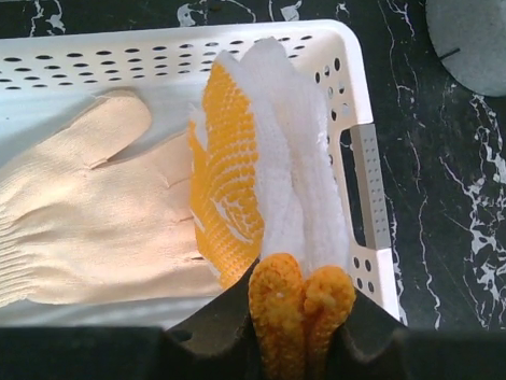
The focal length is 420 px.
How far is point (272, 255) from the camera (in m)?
0.094
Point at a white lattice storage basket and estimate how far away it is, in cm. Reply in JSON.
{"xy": [25, 86], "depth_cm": 25.9}
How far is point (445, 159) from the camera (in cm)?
37.6
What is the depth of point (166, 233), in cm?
29.0
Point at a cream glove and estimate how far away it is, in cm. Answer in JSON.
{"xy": [68, 224], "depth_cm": 27.3}
